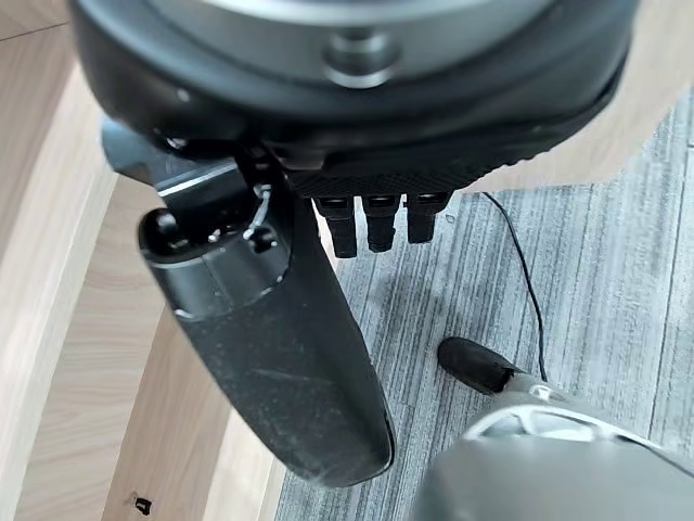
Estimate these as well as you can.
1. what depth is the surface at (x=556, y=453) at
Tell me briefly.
14 centimetres.
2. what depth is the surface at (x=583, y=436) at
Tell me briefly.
16 centimetres.
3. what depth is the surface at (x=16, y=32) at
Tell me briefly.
30 centimetres.
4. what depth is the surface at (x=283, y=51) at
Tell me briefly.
4 centimetres.
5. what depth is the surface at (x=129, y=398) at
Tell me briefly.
63 centimetres.
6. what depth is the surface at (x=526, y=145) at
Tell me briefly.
6 centimetres.
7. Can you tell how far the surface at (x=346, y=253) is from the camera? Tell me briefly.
Roughly 17 centimetres from the viewpoint.
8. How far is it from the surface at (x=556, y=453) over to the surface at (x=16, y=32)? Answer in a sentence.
It comes to 52 centimetres.
